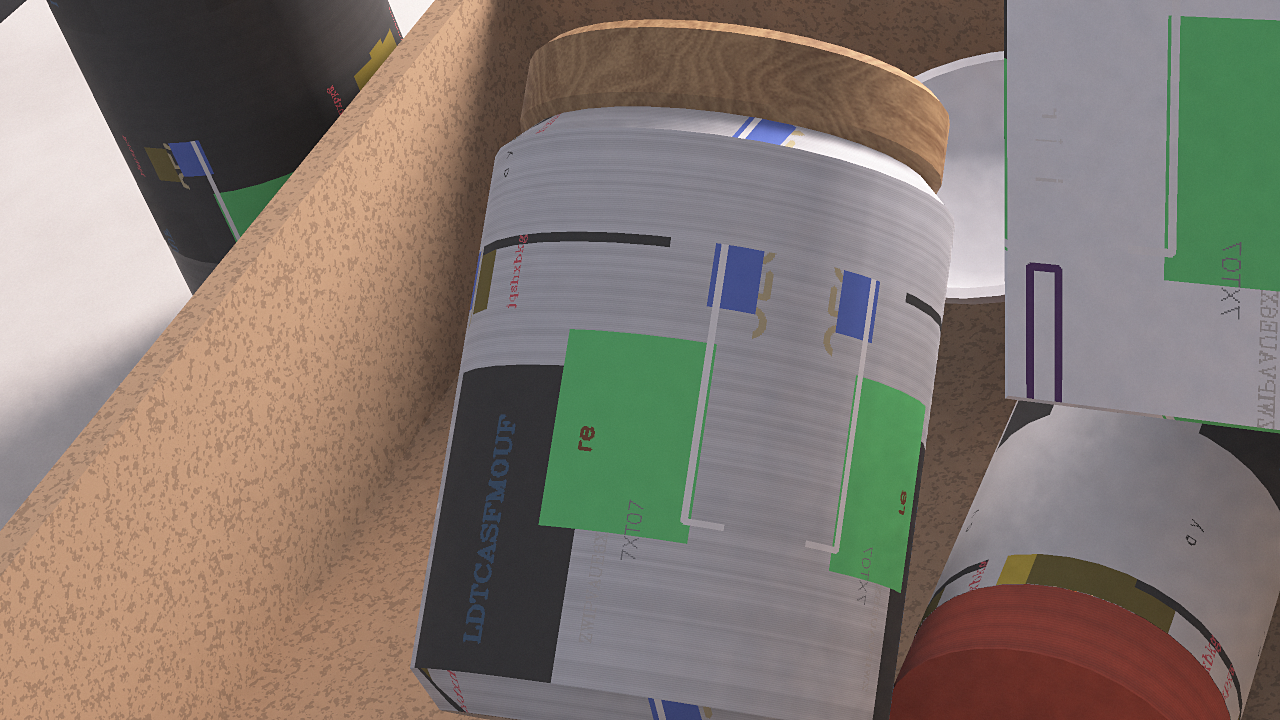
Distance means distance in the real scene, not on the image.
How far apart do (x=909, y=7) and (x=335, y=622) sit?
197 millimetres

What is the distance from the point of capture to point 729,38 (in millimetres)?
396

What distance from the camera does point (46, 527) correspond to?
1.574 feet

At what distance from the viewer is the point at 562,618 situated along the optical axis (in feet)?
1.25

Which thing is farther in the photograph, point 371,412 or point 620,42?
point 371,412

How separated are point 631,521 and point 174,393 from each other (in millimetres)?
165

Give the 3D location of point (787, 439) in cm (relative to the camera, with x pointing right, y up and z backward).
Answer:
(2.3, -1.2, -38.4)

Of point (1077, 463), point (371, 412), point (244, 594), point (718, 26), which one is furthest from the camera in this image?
point (371, 412)

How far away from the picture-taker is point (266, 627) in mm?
543

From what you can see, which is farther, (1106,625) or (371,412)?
(371,412)

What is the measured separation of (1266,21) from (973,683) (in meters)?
0.12

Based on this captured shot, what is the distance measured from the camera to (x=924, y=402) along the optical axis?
0.41 m

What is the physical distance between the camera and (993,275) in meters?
0.51

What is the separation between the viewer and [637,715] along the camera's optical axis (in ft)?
1.24

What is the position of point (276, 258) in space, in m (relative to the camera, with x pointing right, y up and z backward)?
(-0.080, 0.022, -0.542)

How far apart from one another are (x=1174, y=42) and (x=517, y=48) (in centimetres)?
30.0

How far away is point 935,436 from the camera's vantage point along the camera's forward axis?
0.54 m

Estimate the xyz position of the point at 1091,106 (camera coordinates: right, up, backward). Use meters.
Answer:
(0.066, 0.037, -0.359)

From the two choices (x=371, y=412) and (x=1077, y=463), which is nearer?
(x=1077, y=463)

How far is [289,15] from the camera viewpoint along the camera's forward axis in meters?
0.57

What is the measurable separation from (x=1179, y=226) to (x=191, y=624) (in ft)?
0.82

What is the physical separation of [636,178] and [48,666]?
17.1cm

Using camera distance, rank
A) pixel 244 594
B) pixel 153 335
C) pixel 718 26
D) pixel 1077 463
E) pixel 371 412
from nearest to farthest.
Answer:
pixel 718 26 < pixel 1077 463 < pixel 244 594 < pixel 371 412 < pixel 153 335
